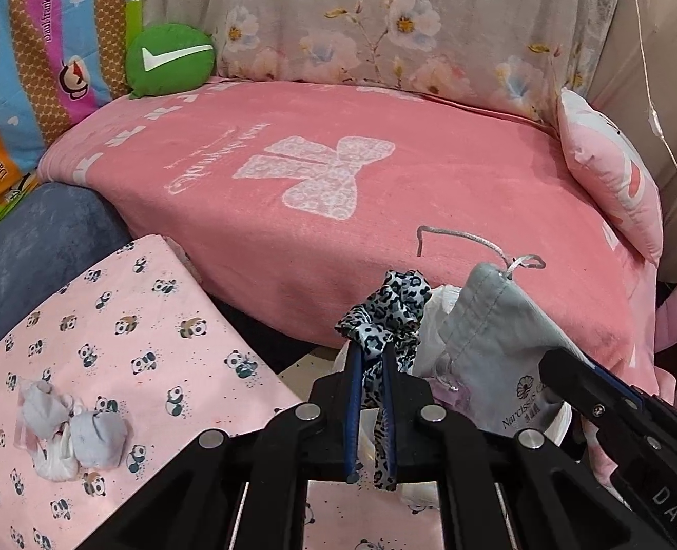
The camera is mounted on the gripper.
- farthest of point (108, 234) and point (392, 86): Point (392, 86)
- point (176, 53) camera range: 0.794 m
- camera-to-point (132, 209) distance: 0.514 m
- further back: point (295, 421) or point (198, 300): Point (198, 300)
